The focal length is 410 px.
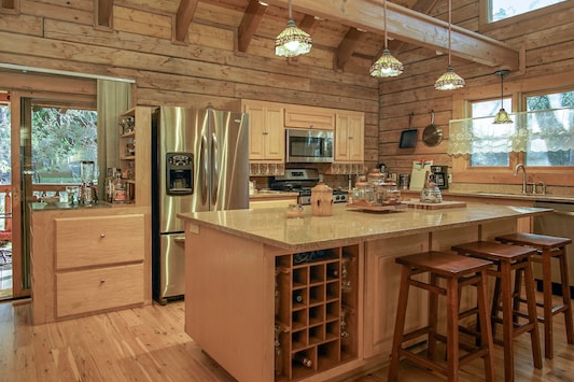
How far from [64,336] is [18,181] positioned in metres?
1.64

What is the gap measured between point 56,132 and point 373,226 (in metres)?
3.27

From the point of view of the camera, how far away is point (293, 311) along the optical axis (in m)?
2.05

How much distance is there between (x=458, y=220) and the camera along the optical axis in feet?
7.91

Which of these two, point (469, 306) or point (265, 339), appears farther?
point (469, 306)

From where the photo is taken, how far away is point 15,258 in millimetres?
3682

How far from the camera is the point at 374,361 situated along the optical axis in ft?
7.84

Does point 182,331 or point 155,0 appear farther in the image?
point 155,0

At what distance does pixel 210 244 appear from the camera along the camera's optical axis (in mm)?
2368

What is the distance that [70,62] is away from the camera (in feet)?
12.2

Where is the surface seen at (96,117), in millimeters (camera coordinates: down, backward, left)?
(-731, -4006, 1901)

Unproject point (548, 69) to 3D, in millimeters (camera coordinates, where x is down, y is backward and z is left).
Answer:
(-1302, -4380, -2794)

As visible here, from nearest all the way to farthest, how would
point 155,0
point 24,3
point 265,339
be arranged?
point 265,339
point 24,3
point 155,0

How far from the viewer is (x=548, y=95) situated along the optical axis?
4.44 metres

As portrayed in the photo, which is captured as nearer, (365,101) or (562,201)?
(562,201)

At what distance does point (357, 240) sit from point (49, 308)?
2.59 meters

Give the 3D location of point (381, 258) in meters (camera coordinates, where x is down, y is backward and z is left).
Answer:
(0.38, -2.29, -0.53)

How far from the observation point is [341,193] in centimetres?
546

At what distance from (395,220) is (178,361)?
1.57 metres

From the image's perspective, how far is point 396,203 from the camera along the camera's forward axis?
2.89 metres

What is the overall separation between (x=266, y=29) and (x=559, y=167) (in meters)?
3.60

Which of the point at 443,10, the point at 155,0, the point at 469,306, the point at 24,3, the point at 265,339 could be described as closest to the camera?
the point at 265,339

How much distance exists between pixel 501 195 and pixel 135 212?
11.9 ft
